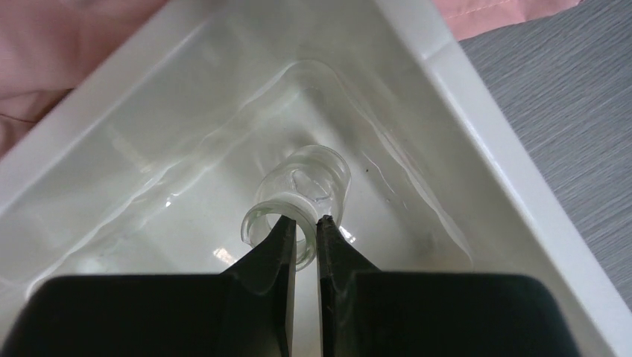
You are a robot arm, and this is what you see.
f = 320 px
How far apart are the spot at pixel x=288, y=47 and the spot at pixel x=536, y=137 in real space, point to point? Report lengths in mm.

~189 millimeters

Is the spot at pixel x=498, y=20 or the spot at pixel x=288, y=47 the nearer one?

The spot at pixel x=288, y=47

what is distance of the spot at pixel x=605, y=143 to the camera
Report lengths in mm.

~235 millimeters

